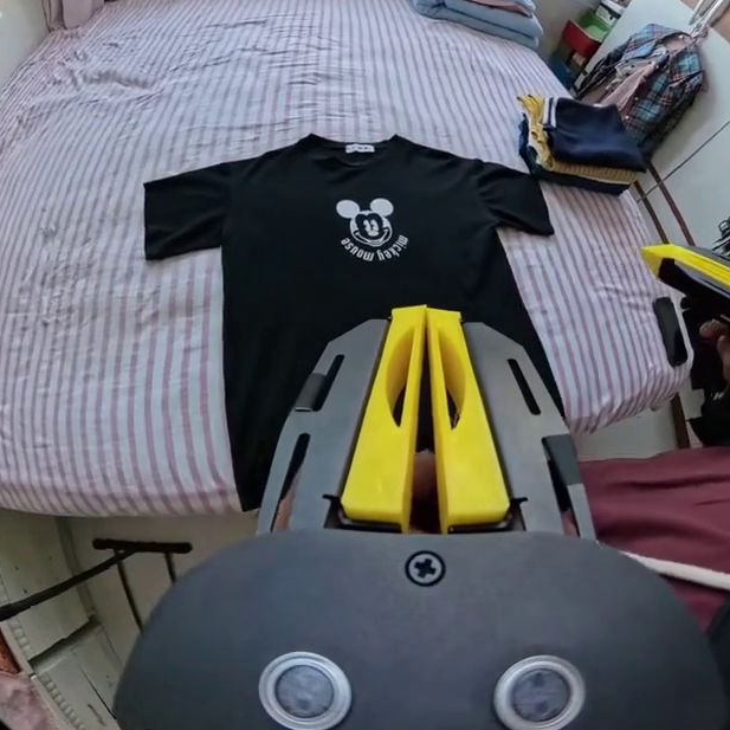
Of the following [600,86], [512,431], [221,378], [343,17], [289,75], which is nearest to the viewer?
[512,431]

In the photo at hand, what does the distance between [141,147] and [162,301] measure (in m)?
0.41

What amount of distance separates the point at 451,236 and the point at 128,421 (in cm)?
66.0

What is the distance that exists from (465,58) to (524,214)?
66.8 cm

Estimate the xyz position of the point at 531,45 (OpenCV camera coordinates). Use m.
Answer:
(0.657, -1.310, 0.839)

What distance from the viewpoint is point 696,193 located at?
0.79 m

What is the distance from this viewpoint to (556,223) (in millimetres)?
638

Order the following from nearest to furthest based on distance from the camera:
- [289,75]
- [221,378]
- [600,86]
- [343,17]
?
[221,378] < [289,75] < [343,17] < [600,86]

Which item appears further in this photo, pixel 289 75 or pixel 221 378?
pixel 289 75

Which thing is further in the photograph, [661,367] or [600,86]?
[600,86]

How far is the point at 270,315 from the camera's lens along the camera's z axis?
0.53 meters

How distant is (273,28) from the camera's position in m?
0.68

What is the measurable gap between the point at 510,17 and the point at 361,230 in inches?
48.99

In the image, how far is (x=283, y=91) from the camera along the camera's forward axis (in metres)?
0.64

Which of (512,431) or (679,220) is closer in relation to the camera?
(512,431)

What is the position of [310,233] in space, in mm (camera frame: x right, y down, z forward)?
(-102, -231, 565)

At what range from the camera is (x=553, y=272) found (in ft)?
1.99

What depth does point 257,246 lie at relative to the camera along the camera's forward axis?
55.0 centimetres

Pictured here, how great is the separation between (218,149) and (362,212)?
1.187 ft

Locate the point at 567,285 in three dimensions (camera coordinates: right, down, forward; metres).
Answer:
(0.425, -0.158, 0.603)

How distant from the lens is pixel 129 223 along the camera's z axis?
531 mm

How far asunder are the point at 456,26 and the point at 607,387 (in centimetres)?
134.4

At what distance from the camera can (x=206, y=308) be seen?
1.720ft
